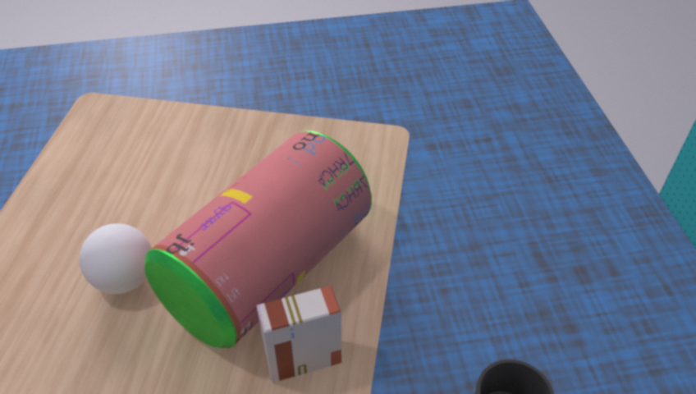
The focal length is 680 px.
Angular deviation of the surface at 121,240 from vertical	67°
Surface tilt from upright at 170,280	0°
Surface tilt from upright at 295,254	22°
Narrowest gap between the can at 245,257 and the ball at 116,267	1.0 cm
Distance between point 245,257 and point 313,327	4.8 cm
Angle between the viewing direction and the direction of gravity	43°
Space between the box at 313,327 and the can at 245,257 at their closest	0.5 cm
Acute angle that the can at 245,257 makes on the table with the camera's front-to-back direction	38°
